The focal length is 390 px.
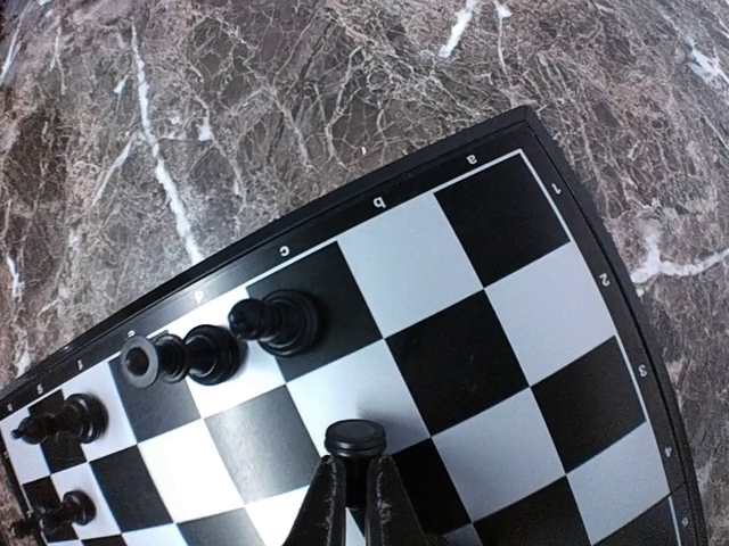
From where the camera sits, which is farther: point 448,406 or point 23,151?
point 23,151

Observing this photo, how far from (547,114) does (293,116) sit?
9.8 cm

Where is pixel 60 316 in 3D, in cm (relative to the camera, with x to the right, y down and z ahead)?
(-13.7, 2.0, 14.6)

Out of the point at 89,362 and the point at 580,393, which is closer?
the point at 580,393

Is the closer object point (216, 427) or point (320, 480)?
point (320, 480)

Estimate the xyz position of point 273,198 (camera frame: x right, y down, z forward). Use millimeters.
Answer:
(-29, -27, 138)

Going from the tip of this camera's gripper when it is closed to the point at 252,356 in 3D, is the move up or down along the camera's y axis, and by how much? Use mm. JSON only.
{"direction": "up", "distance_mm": 27}

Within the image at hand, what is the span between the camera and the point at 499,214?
0.357 feet

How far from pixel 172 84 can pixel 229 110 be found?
40 mm

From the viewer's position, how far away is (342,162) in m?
0.136

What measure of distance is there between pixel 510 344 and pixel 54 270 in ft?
0.645

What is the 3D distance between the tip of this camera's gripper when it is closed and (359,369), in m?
0.029

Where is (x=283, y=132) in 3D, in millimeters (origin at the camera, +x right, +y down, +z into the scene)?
(-27, -54, 141)

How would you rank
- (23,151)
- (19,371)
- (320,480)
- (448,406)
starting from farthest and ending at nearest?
1. (23,151)
2. (19,371)
3. (448,406)
4. (320,480)

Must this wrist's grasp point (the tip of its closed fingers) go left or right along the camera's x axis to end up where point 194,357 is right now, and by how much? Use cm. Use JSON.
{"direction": "left", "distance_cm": 4.4}

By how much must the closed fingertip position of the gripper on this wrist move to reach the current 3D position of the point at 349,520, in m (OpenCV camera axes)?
(-0.002, 0.022, 0.008)

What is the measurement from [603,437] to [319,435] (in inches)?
3.39

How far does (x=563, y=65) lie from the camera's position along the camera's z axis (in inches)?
5.08

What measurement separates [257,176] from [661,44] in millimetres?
197

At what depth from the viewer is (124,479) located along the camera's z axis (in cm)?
11.3

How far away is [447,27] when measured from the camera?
5.45 inches

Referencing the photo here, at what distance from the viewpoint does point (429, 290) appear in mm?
108

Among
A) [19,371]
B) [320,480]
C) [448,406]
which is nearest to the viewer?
[320,480]

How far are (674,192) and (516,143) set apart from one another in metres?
0.076

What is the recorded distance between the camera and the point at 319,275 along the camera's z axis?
0.113 metres

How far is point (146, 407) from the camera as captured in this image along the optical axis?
116mm

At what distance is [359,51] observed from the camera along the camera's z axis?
0.142 m
